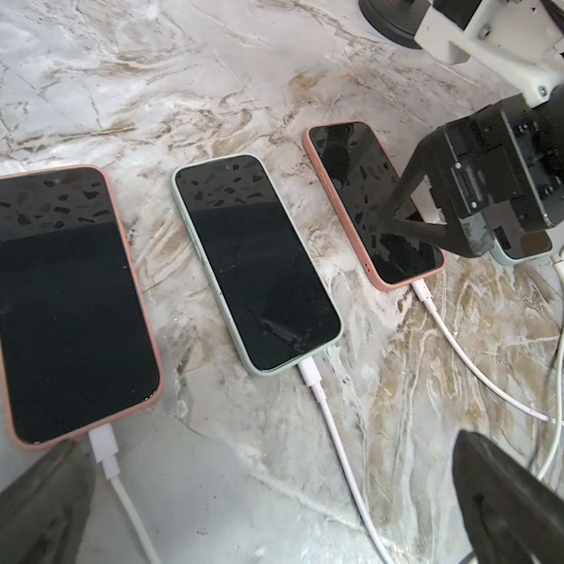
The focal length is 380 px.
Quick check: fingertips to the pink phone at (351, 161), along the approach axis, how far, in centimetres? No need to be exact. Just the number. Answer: 25
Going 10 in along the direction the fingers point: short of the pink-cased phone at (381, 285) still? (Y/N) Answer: N
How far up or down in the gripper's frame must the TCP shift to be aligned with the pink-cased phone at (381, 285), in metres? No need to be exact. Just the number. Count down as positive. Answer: 0.07
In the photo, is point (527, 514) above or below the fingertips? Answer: below
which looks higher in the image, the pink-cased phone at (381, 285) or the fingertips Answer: the pink-cased phone at (381, 285)
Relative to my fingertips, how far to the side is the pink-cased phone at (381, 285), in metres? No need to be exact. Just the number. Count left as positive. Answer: -0.08
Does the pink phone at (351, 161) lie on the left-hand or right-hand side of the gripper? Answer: right
